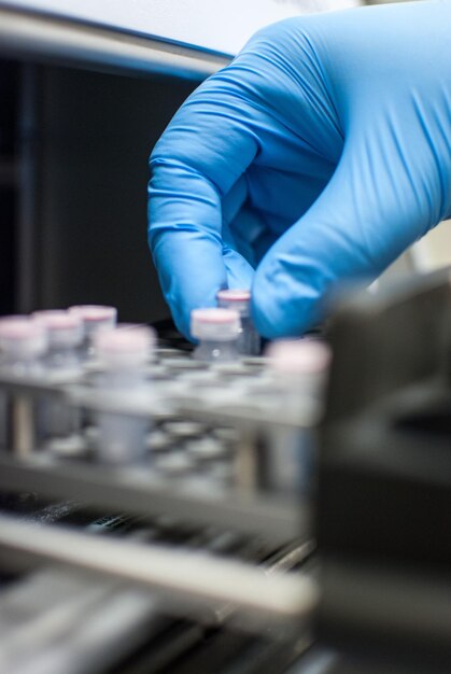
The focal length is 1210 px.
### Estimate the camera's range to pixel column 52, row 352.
Roughly 10.6 in.

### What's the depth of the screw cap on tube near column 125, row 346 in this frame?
That's 9.5 in.

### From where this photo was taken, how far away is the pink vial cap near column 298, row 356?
I'd estimate 9.1 in.

